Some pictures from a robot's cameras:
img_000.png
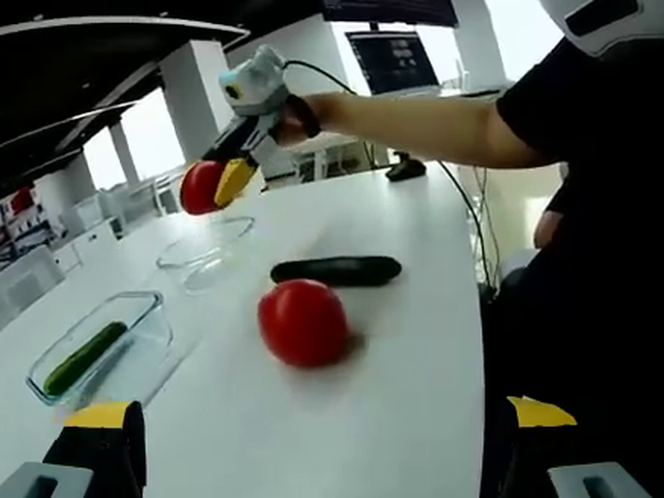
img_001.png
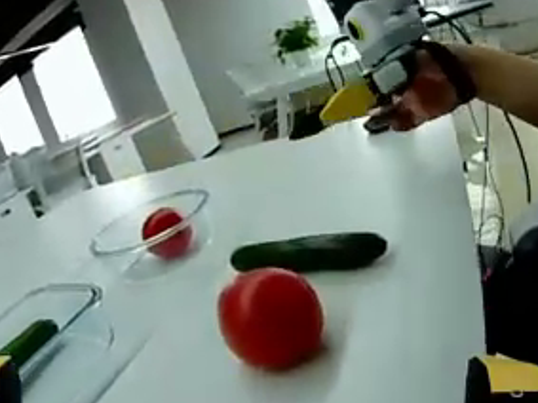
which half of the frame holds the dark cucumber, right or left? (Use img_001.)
Right.
